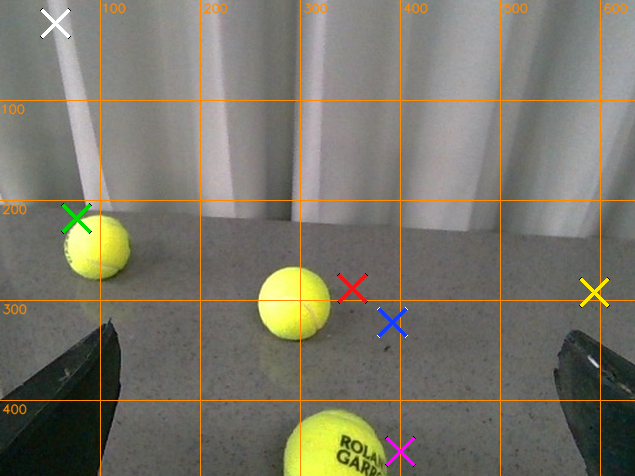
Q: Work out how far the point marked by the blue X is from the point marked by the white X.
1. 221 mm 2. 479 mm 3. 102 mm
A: 2. 479 mm
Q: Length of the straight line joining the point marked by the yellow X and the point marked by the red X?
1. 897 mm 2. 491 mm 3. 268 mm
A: 3. 268 mm
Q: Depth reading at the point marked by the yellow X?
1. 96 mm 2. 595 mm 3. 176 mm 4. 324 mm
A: 2. 595 mm
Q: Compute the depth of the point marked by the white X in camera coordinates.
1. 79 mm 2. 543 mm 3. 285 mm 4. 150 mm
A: 2. 543 mm
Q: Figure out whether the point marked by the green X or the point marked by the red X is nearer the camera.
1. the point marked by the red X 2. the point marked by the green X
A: 1. the point marked by the red X
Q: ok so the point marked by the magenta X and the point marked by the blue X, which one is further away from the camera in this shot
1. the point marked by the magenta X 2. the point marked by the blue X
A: 2. the point marked by the blue X
